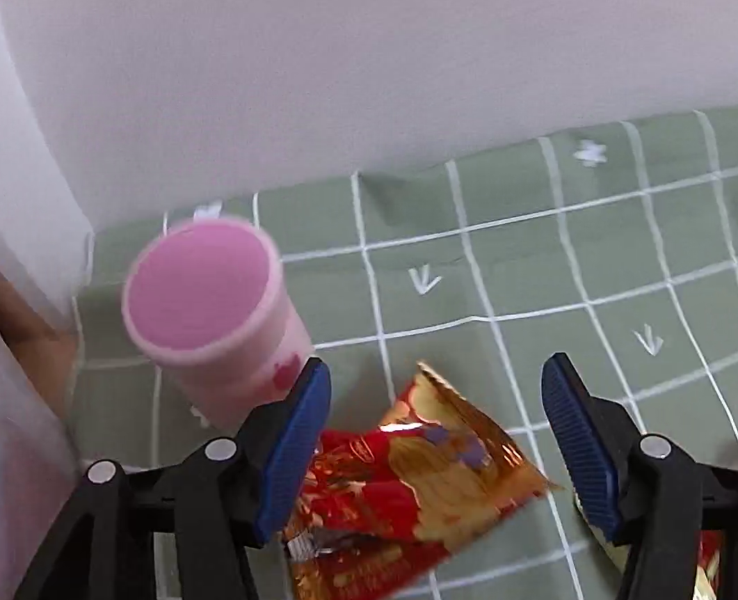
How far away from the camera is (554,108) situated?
0.607 ft

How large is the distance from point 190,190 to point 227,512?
6.96 inches

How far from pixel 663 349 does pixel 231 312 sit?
0.591 feet

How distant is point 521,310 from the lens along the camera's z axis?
18.0cm

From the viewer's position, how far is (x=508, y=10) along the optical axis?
0.143 m

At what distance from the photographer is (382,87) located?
17.2cm

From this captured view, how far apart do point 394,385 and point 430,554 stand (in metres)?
0.068

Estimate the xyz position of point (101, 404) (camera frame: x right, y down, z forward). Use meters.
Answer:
(-0.116, 0.046, 0.154)

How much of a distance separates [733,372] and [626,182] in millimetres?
115

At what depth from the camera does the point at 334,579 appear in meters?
0.114

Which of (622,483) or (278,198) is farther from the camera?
(278,198)

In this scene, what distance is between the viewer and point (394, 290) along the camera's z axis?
0.617 feet

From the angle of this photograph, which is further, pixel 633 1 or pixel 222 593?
pixel 633 1

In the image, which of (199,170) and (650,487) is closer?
(650,487)

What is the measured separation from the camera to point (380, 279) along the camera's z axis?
0.628 ft

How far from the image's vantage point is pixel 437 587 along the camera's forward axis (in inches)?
4.69

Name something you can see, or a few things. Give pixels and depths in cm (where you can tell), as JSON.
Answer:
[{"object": "pink plastic cup", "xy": [209, 312], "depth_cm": 10.8}, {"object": "green grid-patterned tablecloth", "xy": [577, 249], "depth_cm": 19.3}, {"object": "crumpled red-and-gold foil snack wrapper", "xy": [418, 499]}]

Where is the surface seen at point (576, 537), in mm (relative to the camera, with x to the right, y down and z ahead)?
(70, 88, 123)
